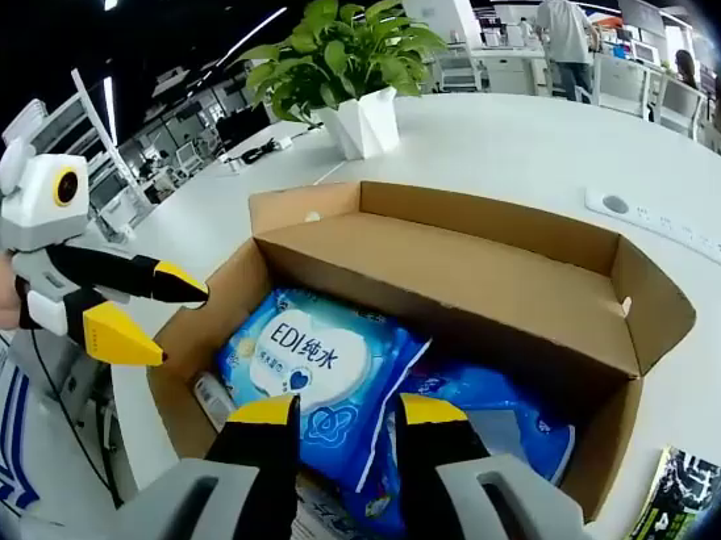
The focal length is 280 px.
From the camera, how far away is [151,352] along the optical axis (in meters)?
0.103

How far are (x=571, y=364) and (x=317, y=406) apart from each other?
0.467 ft

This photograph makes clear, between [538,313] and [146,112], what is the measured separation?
7017mm

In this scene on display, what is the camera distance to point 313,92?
0.416m

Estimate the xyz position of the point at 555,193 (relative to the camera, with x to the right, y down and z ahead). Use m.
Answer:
(0.254, -0.100, 0.285)

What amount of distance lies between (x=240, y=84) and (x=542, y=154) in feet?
22.589

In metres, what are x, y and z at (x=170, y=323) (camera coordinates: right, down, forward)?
(-0.160, 0.045, 0.192)

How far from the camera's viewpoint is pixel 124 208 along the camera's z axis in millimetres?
1468

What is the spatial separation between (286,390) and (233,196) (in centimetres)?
62.1

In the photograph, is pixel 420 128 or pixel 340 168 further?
pixel 420 128

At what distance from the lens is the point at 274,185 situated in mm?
586

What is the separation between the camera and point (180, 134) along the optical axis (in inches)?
184.28

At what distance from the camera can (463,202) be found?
25.5 cm

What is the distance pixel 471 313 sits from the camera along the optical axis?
122 mm

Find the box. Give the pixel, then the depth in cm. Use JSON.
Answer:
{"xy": [450, 262], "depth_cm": 18.4}

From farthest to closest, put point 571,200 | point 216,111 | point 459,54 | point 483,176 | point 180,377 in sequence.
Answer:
point 216,111 > point 459,54 > point 483,176 > point 571,200 > point 180,377

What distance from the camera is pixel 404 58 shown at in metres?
0.401

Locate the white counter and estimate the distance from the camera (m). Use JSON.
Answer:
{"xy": [516, 149], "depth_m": 0.391}

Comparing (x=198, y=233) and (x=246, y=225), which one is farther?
(x=198, y=233)
